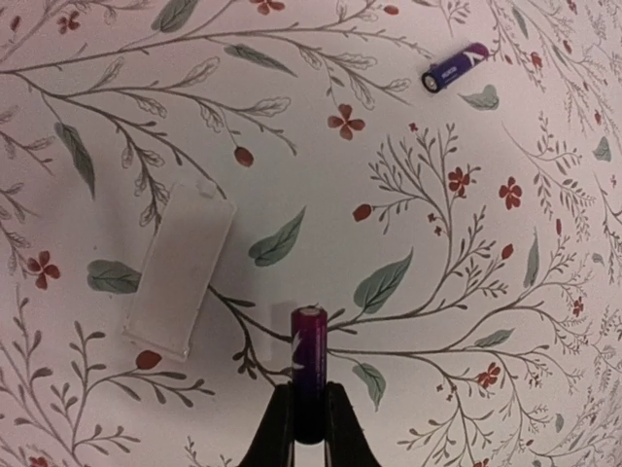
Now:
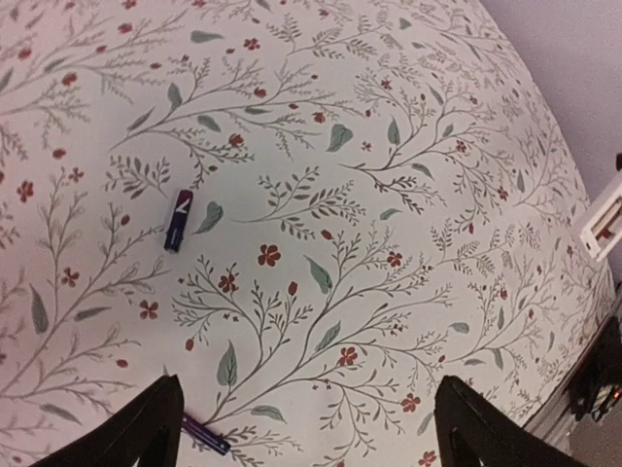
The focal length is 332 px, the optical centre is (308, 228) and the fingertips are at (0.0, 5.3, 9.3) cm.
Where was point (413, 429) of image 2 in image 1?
out of view
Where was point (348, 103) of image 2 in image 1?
[617, 131]
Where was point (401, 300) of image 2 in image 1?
[556, 355]
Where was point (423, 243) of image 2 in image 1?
[596, 315]
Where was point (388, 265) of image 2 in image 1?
[572, 308]
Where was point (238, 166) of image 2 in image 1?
[529, 83]
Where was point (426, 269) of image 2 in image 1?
[585, 340]
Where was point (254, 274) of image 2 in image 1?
[487, 199]
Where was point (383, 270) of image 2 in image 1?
[566, 310]
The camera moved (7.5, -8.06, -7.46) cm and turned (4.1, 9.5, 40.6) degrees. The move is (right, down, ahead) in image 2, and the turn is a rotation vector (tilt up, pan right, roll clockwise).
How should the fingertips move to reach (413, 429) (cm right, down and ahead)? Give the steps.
Same point in image 1: out of view, so can't triangulate
Depth by eye ≈ 23.6 cm
Right of the camera ≈ 8.9 cm
Down from the camera ≈ 16.9 cm
Offset = (right, down, depth) - fingertips = (8.9, 16.9, 23.6) - (0.0, 5.3, 9.3) = (8.9, 11.6, 14.3) cm
If I closed now, would that point be between the fingertips? no
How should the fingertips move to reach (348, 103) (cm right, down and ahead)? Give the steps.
Same point in image 1: (617, 131)
Lens distortion: too large to triangulate
Depth by eye ≈ 29.5 cm
Right of the camera ≈ 3.7 cm
Down from the camera ≈ -11.7 cm
Offset = (right, down, depth) - fingertips = (3.7, -11.7, 29.5) - (0.0, 5.3, 9.3) = (3.7, -17.0, 20.2) cm
If I closed now, would that point be between the fingertips? no
